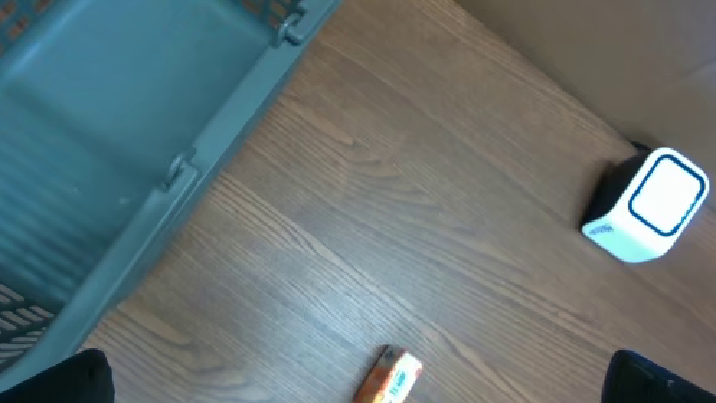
Next: the point at (664, 361) or the point at (334, 338), which is closer to the camera? Answer: The point at (334, 338), it seems.
The point at (401, 341) to the point at (334, 338), how far? Answer: It comes to 0.076 metres.
Please determine how far apart the point at (664, 361) and the point at (244, 271) are. Answer: My estimate is 0.546 metres.
How far does the point at (383, 325) sit from the point at (356, 271)? Answer: roughly 0.068 metres
Camera distance of the point at (657, 231)? Answer: Its depth is about 0.564 metres.
Let me know the depth of the point at (383, 325). Answer: 0.519 metres or so.
